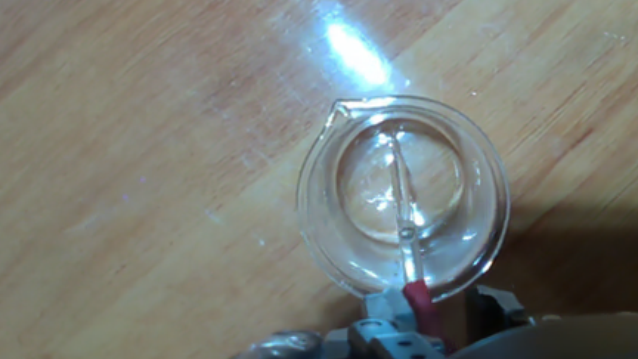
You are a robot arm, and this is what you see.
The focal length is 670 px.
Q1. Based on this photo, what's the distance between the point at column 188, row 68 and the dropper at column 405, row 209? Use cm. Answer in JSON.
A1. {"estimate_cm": 12}

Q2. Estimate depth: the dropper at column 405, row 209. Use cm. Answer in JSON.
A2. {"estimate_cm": 32}

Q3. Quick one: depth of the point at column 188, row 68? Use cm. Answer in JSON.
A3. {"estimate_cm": 32}

